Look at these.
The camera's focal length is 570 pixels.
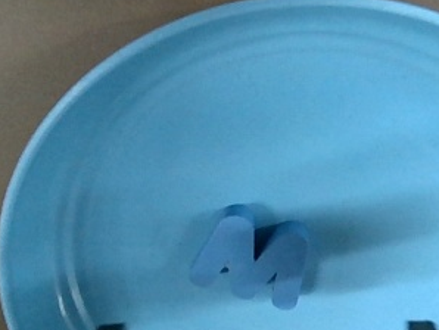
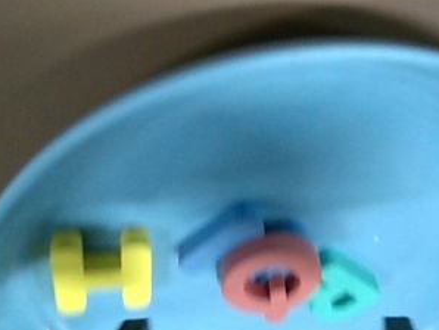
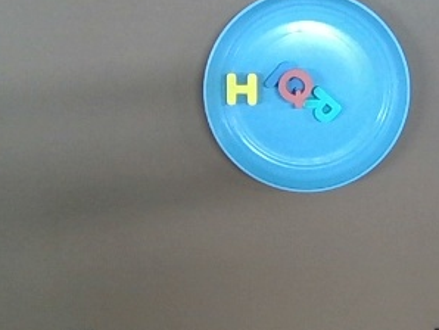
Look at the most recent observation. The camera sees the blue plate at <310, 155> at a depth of 56.9 centimeters.
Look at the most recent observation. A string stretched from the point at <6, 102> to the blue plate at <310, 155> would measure 30.8 centimeters.
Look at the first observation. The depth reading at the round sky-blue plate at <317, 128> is 17.4 centimeters.
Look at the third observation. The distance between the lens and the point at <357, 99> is 54.9 centimeters.
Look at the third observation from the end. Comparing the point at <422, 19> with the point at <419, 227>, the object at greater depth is the point at <419, 227>.
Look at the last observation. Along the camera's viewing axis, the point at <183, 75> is 57.2 centimeters out.
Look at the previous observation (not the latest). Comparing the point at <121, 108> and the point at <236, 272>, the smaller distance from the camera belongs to the point at <121, 108>.
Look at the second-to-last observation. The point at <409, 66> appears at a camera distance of 14.1 centimeters.
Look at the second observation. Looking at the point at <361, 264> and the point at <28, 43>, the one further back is the point at <361, 264>.
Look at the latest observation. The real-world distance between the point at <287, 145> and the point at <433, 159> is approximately 15.1 centimeters.
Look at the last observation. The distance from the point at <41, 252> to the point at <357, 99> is 37.1 centimeters.
